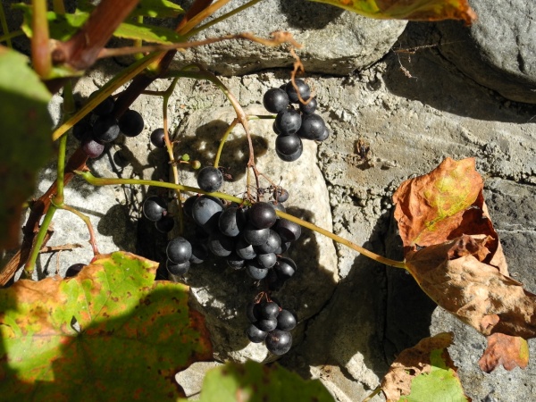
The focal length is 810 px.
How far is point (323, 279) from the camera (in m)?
0.504
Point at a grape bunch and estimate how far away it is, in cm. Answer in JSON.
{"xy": [294, 119], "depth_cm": 43.2}
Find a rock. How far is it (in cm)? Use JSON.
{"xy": [301, 204], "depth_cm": 49.8}
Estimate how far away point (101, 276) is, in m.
0.399
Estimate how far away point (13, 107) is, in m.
0.274
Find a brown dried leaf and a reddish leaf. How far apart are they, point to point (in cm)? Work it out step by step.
Brown dried leaf: pixel (443, 206), depth ≈ 44.8 cm
Reddish leaf: pixel (505, 353), depth ≈ 43.7 cm
Gap across the image ≈ 8.5 cm
Depth gap = 44.8 - 43.7 = 1.1 cm
Distance = √(gap across the image² + depth gap²) = √(8.5² + 1.1²) = 8.6 cm
